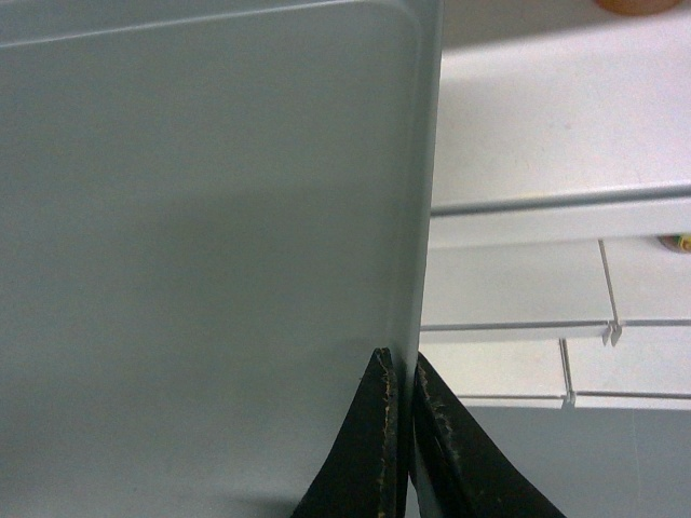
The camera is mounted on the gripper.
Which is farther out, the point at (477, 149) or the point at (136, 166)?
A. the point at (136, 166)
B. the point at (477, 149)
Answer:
B
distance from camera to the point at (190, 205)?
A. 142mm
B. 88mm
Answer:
A
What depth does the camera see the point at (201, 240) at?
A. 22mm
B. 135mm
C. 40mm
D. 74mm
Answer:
B
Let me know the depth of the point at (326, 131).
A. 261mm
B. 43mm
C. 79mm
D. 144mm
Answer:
D
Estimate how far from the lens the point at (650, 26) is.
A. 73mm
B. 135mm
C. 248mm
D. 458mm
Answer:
C
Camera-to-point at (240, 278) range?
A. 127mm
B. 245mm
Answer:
A
